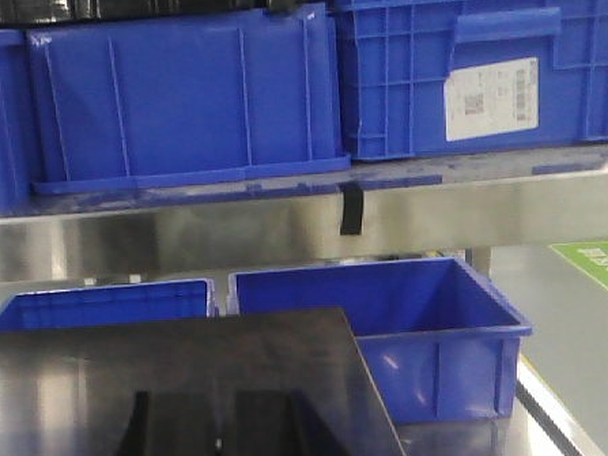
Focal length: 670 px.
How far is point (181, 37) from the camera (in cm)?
68.0
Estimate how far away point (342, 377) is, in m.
0.49
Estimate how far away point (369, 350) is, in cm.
112.7
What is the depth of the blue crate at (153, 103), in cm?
69.7
